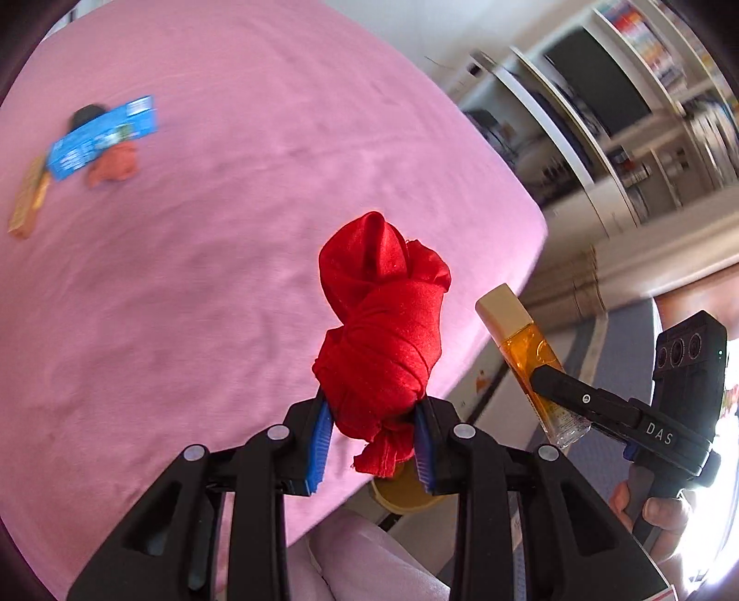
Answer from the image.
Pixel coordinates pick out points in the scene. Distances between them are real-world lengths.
The point at x=571, y=180 and the point at x=301, y=530 sit about 163.4 centimetres from each other.
Of the point at x=259, y=111 and the point at x=258, y=374, the one nearer the lens is the point at x=258, y=374.
From the look of it, the point at x=571, y=180 is 106.5 centimetres from the camera.
The point at x=301, y=530 is at a depth of 23.2 centimetres.
Measured from the camera, the point at x=473, y=159 is 51.1 centimetres away.
The point at x=536, y=400 sits 15.2 centimetres from the camera.
From the point at x=258, y=374 to the point at x=259, y=111 it is 36.9 centimetres.
